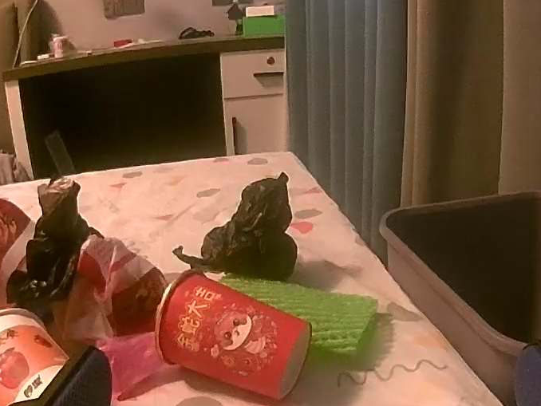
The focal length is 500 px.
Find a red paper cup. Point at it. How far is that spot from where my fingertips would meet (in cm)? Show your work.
Where the fingertips would meet: at (312, 351), depth ≈ 12.9 cm
Red paper cup: at (216, 332), depth ≈ 27.9 cm
Ahead = object depth − fingertip depth = 27.9 − 12.9 = 15.0 cm
Right of the fingertips ≈ -5.4 cm
Down from the fingertips ≈ 3.1 cm
Total distance = √(ahead² + right² + down²) = √(15.0² + (-5.4)² + 3.1²) = 16.2 cm
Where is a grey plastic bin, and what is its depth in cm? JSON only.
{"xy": [509, 270], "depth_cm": 52.2}
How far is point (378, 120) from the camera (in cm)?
73.9
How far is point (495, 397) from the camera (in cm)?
28.2
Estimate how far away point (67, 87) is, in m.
1.599
